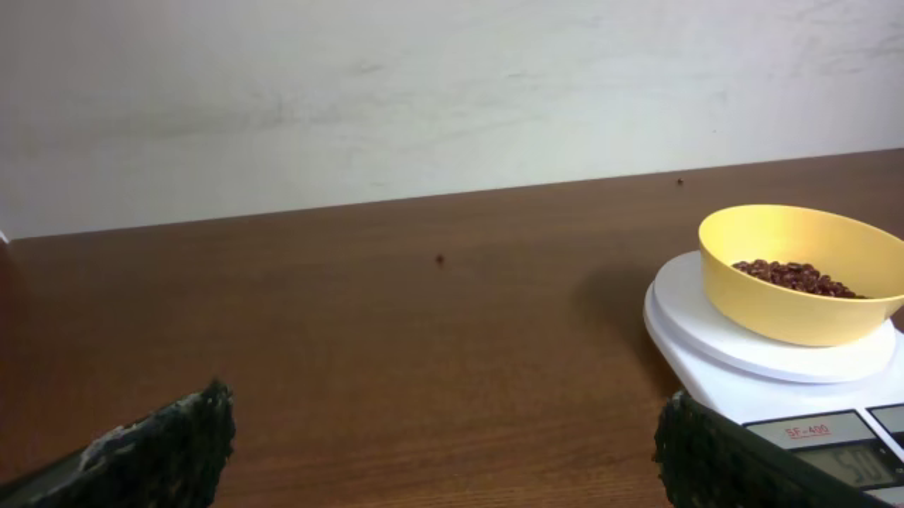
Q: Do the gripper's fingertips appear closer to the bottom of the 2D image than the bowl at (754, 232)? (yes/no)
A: Yes.
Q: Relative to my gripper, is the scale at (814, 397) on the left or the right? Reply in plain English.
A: Pretty sure it's right.
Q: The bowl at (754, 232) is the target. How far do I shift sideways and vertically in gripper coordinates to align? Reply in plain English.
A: The gripper should go 230mm right and 64mm down.
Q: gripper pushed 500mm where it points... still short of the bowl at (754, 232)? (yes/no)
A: no
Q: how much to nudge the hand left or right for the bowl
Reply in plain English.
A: For the bowl: 230mm right.
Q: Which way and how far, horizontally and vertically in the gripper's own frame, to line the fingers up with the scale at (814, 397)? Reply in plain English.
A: It's 212mm right and 119mm down.
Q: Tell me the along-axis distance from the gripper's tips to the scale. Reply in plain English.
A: 131mm ahead.
